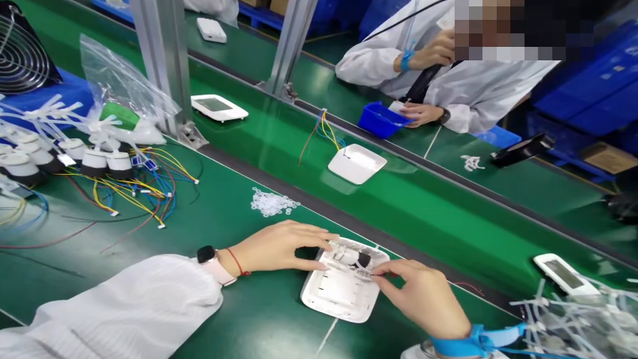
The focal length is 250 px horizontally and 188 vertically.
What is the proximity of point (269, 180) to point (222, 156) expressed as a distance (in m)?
0.112

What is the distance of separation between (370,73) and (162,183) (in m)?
0.717

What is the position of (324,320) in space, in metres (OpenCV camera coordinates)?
(0.008, 0.244, 0.289)

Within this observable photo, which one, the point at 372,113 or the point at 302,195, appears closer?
the point at 302,195

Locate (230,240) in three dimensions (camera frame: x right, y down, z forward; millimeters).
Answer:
(-127, 117, 332)

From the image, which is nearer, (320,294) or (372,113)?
(320,294)

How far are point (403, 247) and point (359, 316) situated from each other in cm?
18.8

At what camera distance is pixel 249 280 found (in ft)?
0.969

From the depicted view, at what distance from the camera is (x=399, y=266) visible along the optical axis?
28.3 cm

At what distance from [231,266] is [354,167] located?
1.208 feet

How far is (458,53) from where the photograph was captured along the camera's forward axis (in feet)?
2.473

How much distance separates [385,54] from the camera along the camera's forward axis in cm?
78.0

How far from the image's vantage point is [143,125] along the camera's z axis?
392 mm

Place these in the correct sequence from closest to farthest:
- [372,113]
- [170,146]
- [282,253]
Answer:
[282,253]
[170,146]
[372,113]

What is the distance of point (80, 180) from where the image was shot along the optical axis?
32.7 cm

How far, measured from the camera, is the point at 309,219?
1.348 feet

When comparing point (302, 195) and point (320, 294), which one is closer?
point (320, 294)

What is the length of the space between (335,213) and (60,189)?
0.412m

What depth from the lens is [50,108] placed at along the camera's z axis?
0.290 m

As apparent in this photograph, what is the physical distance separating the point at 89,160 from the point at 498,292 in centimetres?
71.6

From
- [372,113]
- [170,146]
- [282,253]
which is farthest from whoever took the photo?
[372,113]

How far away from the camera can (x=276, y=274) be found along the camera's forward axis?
0.304 metres

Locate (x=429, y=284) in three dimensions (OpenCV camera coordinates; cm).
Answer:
(11.6, 14.7, 25.3)
